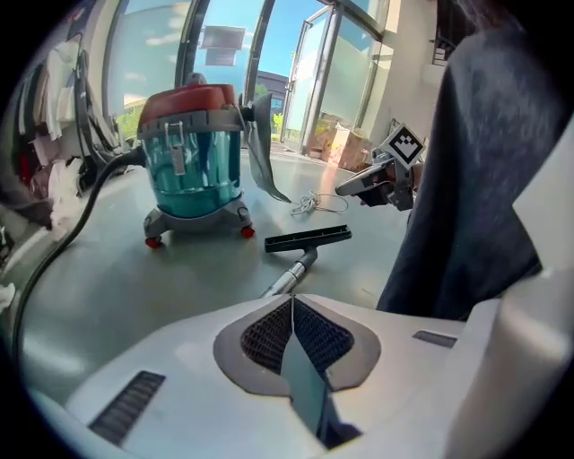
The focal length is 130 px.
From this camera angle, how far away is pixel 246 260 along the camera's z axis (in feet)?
1.222

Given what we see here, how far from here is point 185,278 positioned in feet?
0.938

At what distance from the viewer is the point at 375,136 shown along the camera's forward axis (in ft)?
5.787

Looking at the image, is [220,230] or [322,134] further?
[322,134]

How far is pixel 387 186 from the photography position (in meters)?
0.226

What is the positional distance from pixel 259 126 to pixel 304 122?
175.7 cm

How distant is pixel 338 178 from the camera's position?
1.226 meters

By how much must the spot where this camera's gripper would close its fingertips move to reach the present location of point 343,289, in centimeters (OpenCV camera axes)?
(14.4, 11.9, 24.2)

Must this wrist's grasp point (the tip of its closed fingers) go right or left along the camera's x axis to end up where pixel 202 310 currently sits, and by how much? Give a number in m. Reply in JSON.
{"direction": "left", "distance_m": 0.204}

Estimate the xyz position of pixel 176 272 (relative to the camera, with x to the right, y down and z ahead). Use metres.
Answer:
(-0.305, 0.117, 0.290)

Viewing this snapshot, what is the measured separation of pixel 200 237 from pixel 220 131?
0.321m

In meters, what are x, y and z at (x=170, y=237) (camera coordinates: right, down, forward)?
(-0.399, 0.028, 0.365)

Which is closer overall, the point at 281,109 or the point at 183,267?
the point at 183,267

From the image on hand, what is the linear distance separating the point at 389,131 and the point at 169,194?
2.950 metres

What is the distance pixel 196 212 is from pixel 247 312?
0.362 meters

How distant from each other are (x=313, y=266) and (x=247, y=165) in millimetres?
1030

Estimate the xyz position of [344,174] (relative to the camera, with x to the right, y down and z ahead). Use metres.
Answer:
(0.633, -0.633, 1.454)

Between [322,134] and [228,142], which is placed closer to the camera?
[228,142]

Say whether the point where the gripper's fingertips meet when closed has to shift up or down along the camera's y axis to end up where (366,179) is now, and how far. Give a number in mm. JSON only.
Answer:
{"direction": "up", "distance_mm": 143}

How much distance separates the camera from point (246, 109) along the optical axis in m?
0.312

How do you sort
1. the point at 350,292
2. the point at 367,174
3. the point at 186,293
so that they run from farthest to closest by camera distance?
1. the point at 350,292
2. the point at 186,293
3. the point at 367,174

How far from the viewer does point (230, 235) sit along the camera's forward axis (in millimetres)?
432

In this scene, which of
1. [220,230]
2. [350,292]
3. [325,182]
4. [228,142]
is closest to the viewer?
[228,142]

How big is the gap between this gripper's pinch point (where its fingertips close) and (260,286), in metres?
0.246

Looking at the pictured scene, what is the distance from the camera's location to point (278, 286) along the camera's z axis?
1.023 ft

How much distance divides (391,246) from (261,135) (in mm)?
686

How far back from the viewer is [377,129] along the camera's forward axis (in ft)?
5.529
